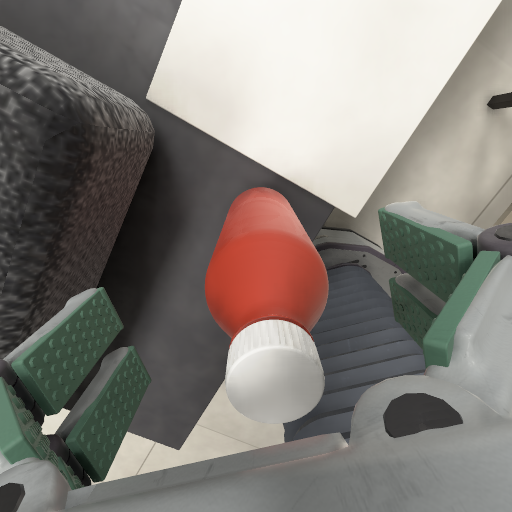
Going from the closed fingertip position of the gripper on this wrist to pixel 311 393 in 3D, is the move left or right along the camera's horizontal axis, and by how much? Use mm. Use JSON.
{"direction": "right", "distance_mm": 20}

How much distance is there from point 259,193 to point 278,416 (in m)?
0.200

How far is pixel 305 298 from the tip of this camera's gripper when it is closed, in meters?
0.025

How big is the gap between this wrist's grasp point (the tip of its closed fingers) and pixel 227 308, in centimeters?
1.7

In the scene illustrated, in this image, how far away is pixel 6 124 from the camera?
5.75 inches

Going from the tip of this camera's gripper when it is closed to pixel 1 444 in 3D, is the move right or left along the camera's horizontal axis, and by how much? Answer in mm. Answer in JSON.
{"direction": "left", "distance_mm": 43}

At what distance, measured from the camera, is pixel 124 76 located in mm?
279

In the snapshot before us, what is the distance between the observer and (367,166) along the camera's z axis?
30.5cm

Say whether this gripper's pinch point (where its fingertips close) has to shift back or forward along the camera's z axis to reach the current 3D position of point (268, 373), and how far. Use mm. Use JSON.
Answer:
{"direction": "back", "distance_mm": 28}

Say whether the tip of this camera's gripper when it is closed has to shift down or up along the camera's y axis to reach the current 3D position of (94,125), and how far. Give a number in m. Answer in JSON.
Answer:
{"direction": "up", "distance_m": 0.093}

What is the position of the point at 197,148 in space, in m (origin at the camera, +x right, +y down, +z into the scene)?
(-0.058, -0.107, 0.301)

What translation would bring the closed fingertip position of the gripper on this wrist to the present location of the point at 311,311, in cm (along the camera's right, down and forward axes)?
(2.7, 0.6, 1.1)

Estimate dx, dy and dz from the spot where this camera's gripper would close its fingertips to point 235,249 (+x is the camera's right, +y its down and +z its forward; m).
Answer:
(-0.009, -0.023, 0.024)

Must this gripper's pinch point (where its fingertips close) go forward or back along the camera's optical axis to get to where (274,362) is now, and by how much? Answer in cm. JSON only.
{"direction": "back", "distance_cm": 2.9}

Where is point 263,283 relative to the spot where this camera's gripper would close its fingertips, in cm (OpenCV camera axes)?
(0.5, -0.8, 0.6)

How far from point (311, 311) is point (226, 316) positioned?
0.039 metres

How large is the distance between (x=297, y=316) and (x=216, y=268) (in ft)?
0.166

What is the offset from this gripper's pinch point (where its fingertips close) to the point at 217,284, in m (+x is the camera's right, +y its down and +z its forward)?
(-0.018, -0.006, 0.023)

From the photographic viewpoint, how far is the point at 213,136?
295mm

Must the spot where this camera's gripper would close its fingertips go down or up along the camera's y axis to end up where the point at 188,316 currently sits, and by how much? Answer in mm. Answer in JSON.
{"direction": "down", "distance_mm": 54}
